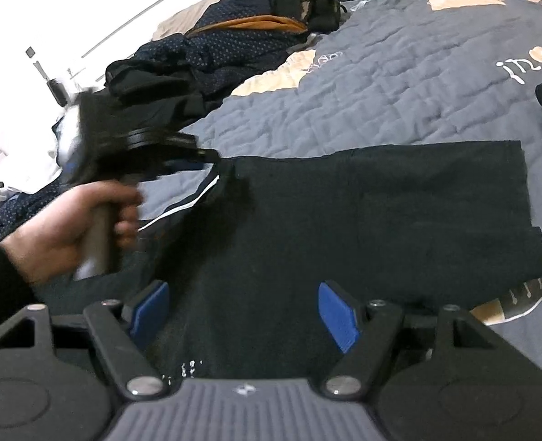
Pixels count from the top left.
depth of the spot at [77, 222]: 0.266 m
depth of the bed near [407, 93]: 0.421 m
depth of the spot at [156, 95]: 0.699 m
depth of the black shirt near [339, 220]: 0.312 m
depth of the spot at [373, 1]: 0.779 m
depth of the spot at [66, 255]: 0.268 m
